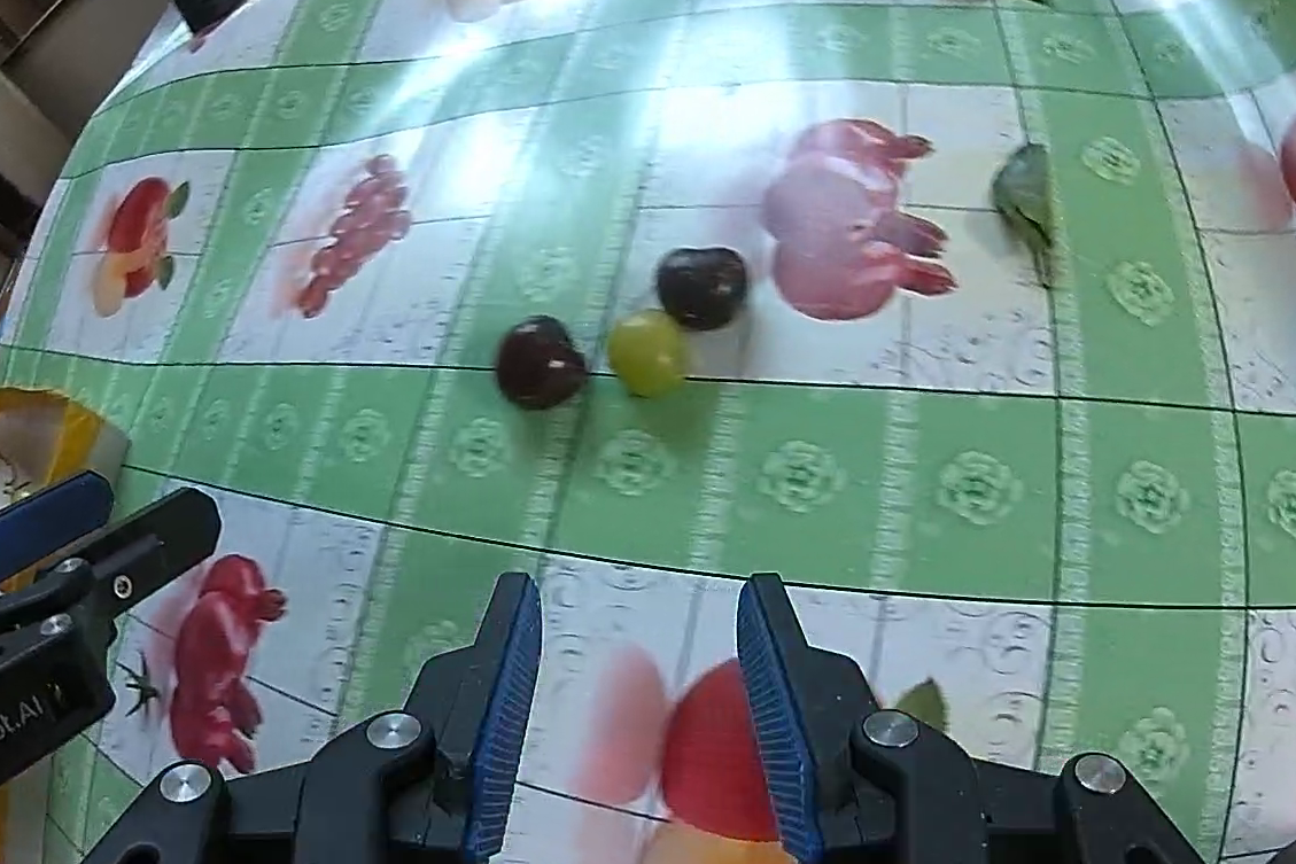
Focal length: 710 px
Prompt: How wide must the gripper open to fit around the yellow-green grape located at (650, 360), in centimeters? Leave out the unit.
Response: 2

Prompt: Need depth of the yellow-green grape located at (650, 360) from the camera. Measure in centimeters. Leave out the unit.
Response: 20

